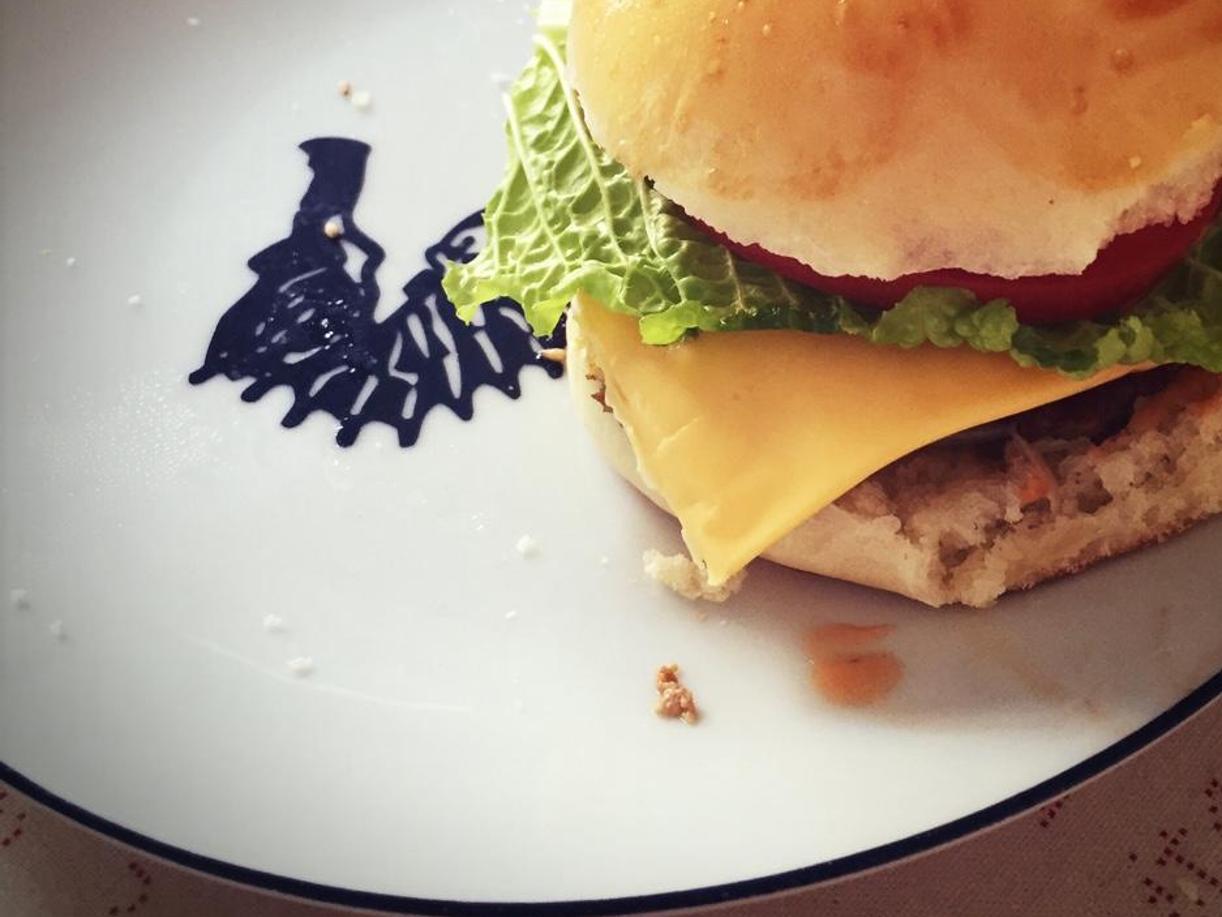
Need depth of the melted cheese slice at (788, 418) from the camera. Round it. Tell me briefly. 28 centimeters or so.
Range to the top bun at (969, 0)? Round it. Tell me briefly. Roughly 26 centimeters from the viewpoint.
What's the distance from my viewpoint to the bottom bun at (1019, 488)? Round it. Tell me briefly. Somewhere near 28 centimeters.
